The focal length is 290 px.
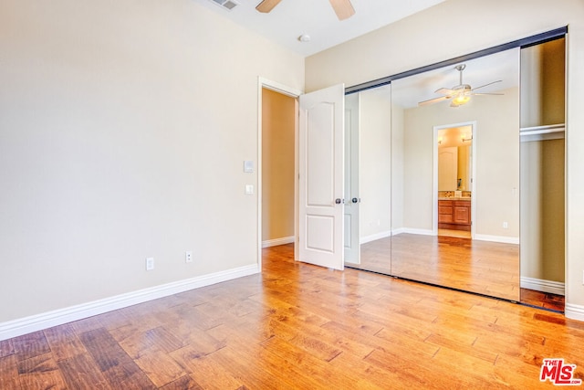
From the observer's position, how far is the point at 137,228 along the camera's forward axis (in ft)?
9.02

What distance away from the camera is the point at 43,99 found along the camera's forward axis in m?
2.25

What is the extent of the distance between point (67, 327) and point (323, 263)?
2.85 m

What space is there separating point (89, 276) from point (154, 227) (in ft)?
2.16

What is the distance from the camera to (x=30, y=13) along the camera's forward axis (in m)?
2.19

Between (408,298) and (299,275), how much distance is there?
133 cm

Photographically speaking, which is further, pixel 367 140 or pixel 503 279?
pixel 367 140

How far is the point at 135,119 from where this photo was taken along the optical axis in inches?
107

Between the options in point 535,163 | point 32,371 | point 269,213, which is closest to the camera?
point 32,371

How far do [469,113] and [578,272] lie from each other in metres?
1.84

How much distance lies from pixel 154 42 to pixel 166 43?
0.39ft

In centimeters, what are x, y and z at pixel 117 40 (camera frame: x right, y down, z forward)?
(-159, -140, 260)

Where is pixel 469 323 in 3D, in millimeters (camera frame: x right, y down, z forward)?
(1433, 1039, 2307)

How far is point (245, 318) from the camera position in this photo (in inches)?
95.7

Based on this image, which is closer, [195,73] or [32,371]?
[32,371]

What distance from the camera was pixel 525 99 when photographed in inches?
111

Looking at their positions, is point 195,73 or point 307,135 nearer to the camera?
point 195,73

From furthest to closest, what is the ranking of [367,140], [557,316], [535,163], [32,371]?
[367,140] > [535,163] > [557,316] > [32,371]

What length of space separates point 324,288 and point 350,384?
158 centimetres

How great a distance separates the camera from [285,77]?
414 centimetres

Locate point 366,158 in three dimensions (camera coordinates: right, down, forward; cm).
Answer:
(107, -53, 411)

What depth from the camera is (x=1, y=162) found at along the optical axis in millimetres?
2082

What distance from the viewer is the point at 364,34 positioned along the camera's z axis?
12.2ft
